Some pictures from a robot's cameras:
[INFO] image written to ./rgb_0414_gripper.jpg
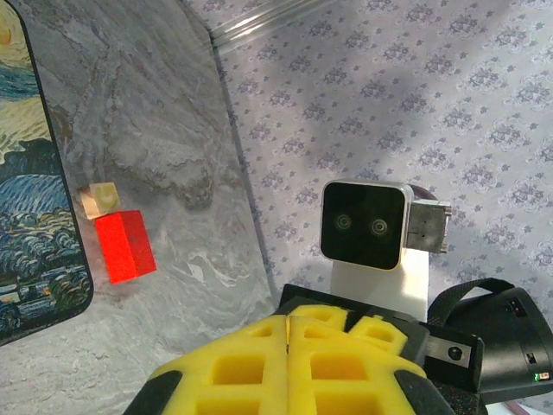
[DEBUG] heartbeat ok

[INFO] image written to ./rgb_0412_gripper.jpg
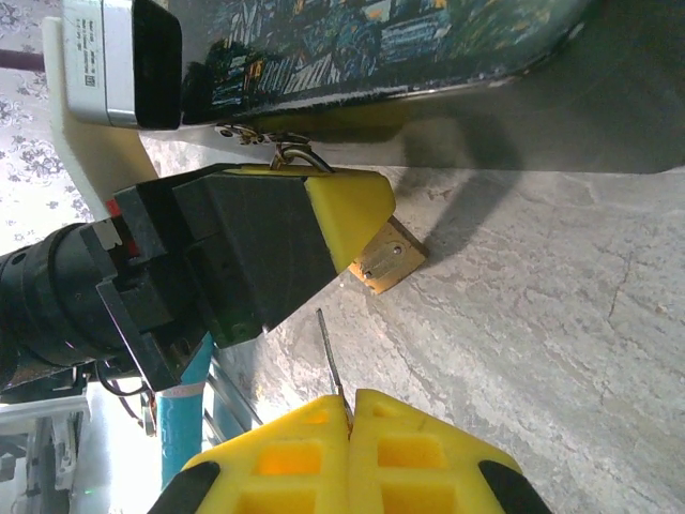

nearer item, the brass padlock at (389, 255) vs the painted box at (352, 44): The painted box.
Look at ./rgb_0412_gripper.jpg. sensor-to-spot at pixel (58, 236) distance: 0.165 meters.
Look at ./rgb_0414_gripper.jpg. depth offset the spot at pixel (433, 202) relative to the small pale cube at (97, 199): -0.130 meters.
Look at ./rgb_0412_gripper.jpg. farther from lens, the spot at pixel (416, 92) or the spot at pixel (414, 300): The spot at pixel (414, 300).
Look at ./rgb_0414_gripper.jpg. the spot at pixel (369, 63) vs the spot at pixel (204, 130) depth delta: 0.135 meters.
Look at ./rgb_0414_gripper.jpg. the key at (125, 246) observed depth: 0.293 meters.
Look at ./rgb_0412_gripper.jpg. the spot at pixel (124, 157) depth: 0.160 meters.
